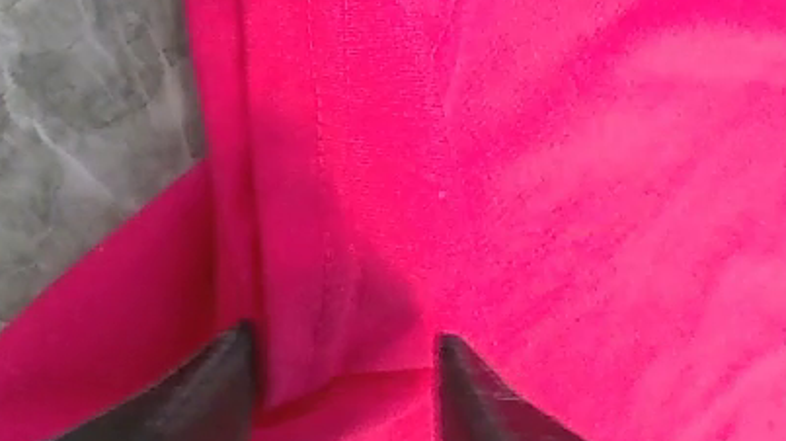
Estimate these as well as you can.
Operator: By how much, and which way, is the red fabric located at (x=621, y=100) off to the side of the gripper, in cm? Answer in a sentence.
Robot: I need to move sideways to line up with the red fabric located at (x=621, y=100), and the move is 7.6cm right.
Operator: How much does the wrist need to advance for the fingertips to be even with the red fabric located at (x=621, y=100), in cm? Answer in a sentence.
Robot: Ignoring sideways offset, the red fabric located at (x=621, y=100) is ahead of the fingertips along the gripper's pointing direction by 9.5cm.
